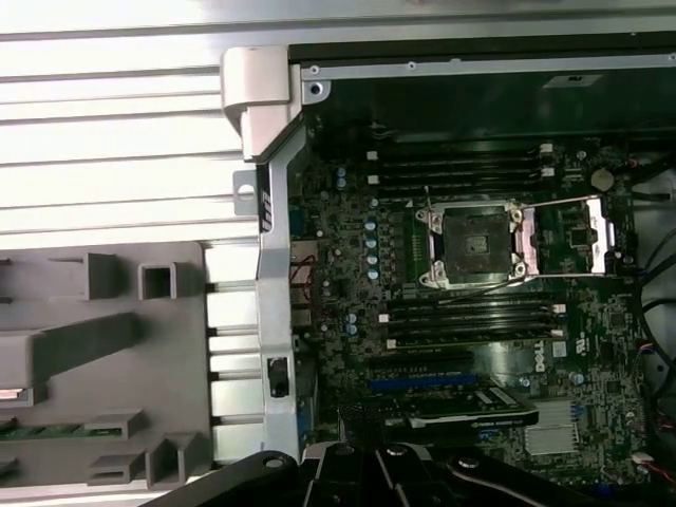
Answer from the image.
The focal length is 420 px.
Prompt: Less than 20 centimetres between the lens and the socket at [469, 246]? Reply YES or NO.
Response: NO

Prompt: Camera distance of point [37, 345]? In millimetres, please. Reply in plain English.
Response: In camera coordinates, point [37, 345] has a depth of 236 millimetres.

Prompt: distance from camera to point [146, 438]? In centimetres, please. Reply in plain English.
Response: Point [146, 438] lies at roughly 36.6 centimetres from the camera.

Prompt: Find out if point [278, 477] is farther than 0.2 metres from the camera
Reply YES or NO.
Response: NO

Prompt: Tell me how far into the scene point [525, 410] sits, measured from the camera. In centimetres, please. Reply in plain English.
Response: The depth of point [525, 410] is 29.1 centimetres.

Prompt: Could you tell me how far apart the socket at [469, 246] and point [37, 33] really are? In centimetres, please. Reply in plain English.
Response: The Euclidean distance from the socket at [469, 246] to point [37, 33] measures 43.6 centimetres.

